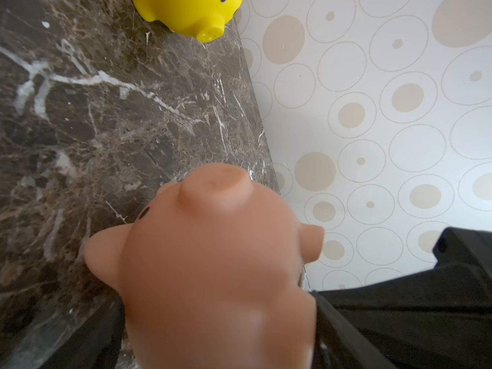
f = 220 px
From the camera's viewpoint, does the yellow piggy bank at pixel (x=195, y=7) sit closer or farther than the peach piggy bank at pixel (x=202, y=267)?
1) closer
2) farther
2)
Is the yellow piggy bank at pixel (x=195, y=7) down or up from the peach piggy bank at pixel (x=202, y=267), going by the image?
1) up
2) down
1)
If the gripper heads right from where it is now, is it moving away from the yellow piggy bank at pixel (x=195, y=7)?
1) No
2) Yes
2)
